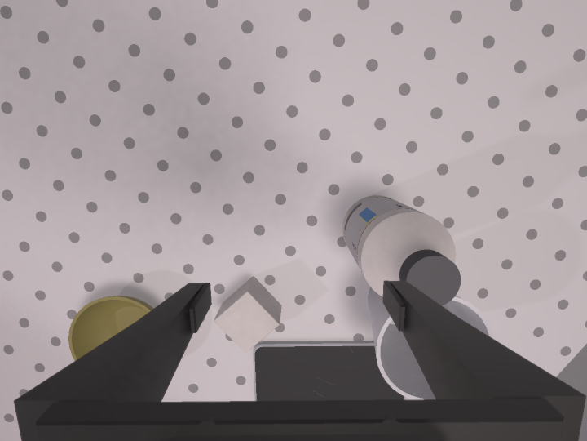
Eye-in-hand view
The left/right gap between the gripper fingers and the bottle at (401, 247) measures 6.4 centimetres to the right.
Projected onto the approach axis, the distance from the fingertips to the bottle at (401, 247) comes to 6.5 centimetres.
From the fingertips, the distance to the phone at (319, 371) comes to 24.2 centimetres.
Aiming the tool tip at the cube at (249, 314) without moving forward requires 4.2 centimetres to the left and 8.4 centimetres down.
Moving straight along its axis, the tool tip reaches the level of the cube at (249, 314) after 14.6 centimetres.
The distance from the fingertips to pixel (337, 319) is 22.1 centimetres.
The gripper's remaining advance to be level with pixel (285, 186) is 19.1 centimetres.
